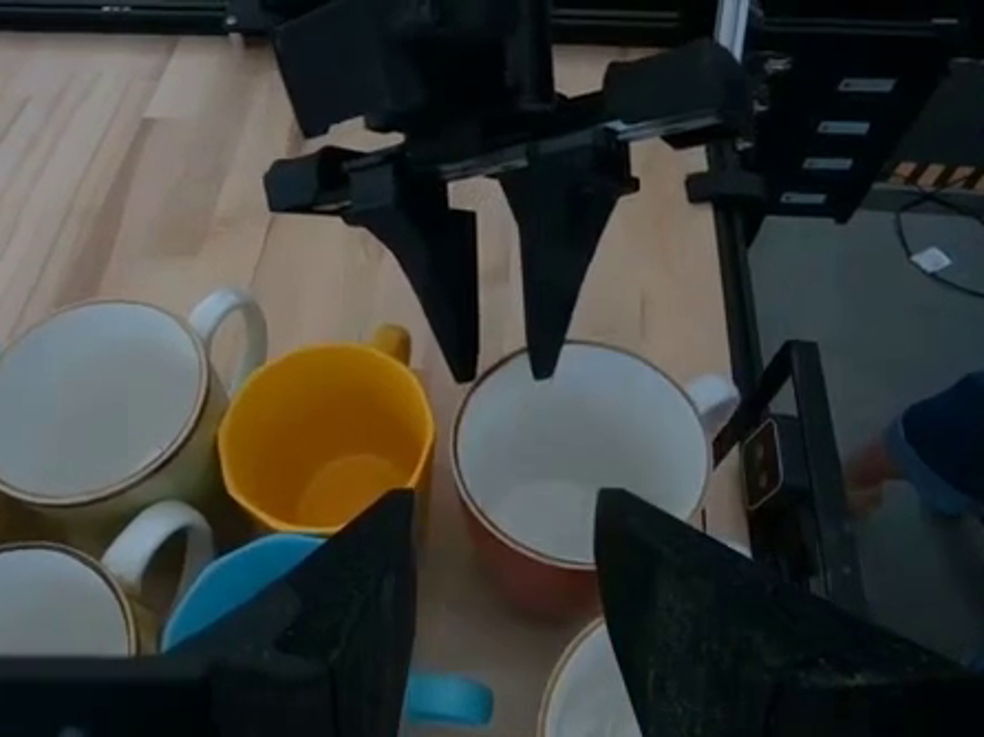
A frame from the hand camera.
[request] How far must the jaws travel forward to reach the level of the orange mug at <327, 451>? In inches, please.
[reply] 9.5 in.
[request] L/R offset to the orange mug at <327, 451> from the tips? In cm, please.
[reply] Left by 7.5 cm.
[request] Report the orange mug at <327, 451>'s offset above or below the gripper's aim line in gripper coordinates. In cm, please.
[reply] Down by 9.2 cm.
